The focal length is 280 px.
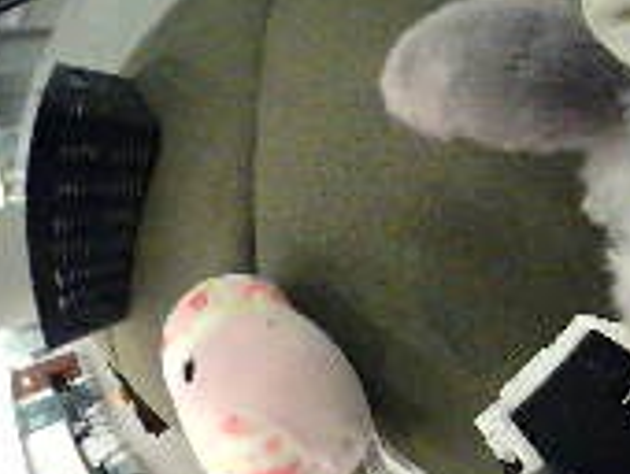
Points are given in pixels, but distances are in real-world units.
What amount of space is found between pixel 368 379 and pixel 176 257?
0.774 feet

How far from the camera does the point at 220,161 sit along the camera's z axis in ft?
0.797

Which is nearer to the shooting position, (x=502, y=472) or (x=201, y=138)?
(x=502, y=472)

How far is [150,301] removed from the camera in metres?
0.348

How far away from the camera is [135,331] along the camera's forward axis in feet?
1.358

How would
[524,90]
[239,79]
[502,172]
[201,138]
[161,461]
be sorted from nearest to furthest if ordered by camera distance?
[524,90] < [502,172] < [239,79] < [201,138] < [161,461]

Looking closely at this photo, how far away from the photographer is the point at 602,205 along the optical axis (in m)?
0.085

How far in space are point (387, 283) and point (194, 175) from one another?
212mm

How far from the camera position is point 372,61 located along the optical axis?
0.158 metres

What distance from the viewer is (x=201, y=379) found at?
11.2 centimetres

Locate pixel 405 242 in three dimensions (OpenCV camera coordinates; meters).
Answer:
(0.048, 0.002, 0.145)

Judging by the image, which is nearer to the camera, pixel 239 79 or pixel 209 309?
pixel 209 309

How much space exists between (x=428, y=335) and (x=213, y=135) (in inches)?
9.46

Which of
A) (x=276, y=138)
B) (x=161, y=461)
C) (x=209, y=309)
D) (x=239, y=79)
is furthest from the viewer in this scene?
(x=161, y=461)

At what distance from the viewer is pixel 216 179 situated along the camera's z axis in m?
0.246

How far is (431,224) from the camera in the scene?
0.136 m

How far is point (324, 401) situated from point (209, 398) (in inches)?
1.97

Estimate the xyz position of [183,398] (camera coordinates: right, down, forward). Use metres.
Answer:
(-0.069, 0.074, 0.119)

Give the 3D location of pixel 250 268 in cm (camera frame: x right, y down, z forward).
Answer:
(-5.2, 2.3, 22.3)

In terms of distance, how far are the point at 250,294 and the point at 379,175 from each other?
0.094 meters

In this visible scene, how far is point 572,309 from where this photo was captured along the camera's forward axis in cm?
9.1

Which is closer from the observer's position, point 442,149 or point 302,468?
point 302,468

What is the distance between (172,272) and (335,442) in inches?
10.60
